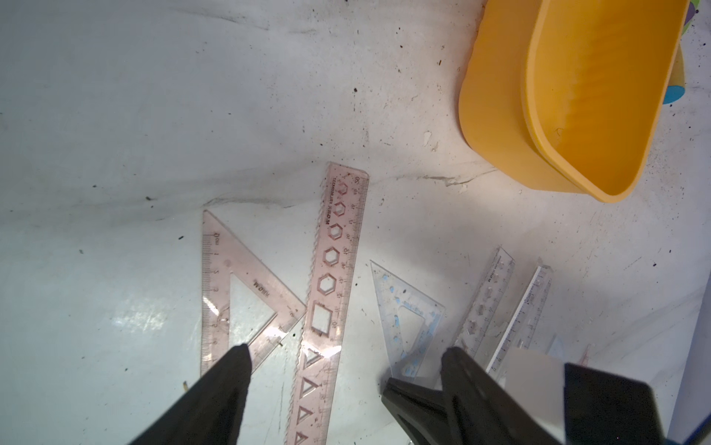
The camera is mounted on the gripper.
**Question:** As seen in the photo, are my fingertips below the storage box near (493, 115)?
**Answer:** yep

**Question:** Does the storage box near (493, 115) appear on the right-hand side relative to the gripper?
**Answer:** yep

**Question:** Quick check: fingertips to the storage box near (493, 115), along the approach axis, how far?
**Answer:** 12.0 cm

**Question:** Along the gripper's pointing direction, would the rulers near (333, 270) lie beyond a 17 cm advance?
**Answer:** nope

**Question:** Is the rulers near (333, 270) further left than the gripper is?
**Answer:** yep

